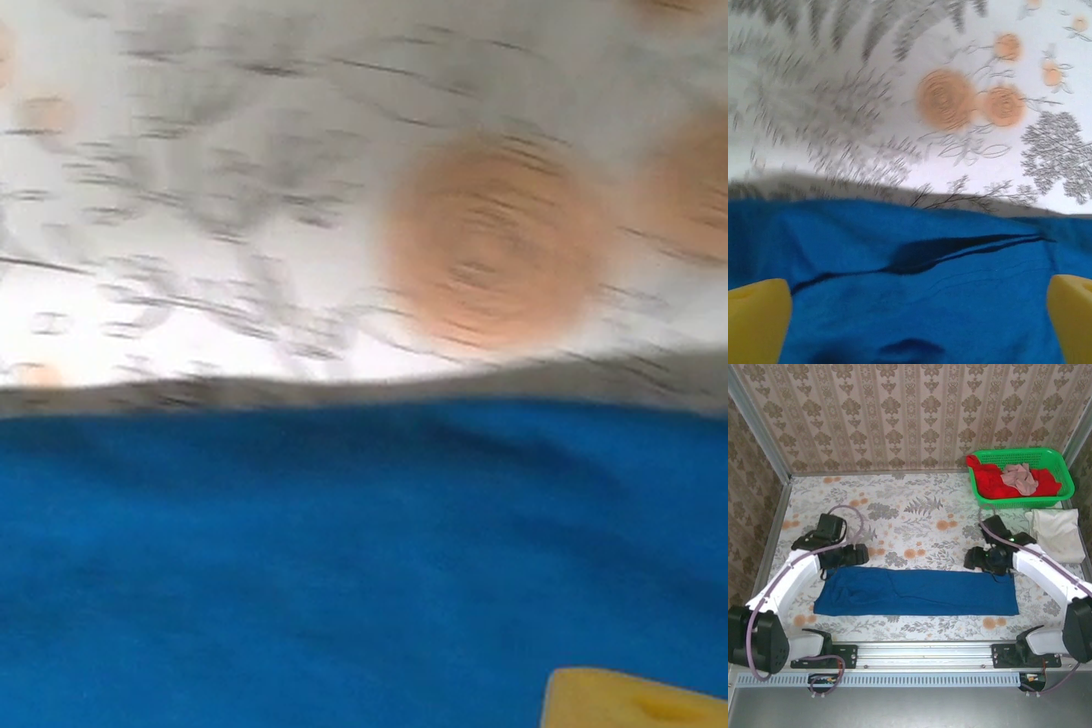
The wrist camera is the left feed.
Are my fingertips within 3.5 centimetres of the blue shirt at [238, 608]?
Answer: no
